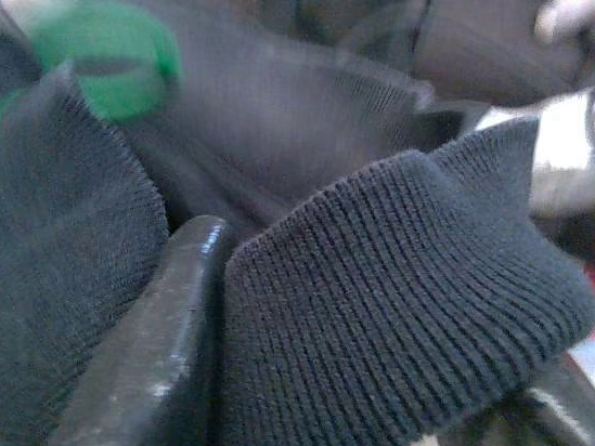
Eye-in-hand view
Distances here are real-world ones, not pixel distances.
Pixel <120, 281> and pixel <423, 185> sit about 5.5cm from each other.
Pixel <63, 131> sits deeper in the scene than pixel <484, 444>, by 3.1cm.
Measured point to point, pixel <484, 444> and pixel <13, 257> are 9.4cm apart.
The camera sees pixel <188, 299> at a depth of 6.4cm.
The distance from pixel <188, 299> to pixel <499, 335> is 4.3cm.
The depth of pixel <423, 185> is 6.8cm.
Depth comparison of pixel <120, 281> and pixel <499, 335>: the farther is pixel <120, 281>.
From the viewpoint of this photo, pixel <13, 257> is 8.7cm away.
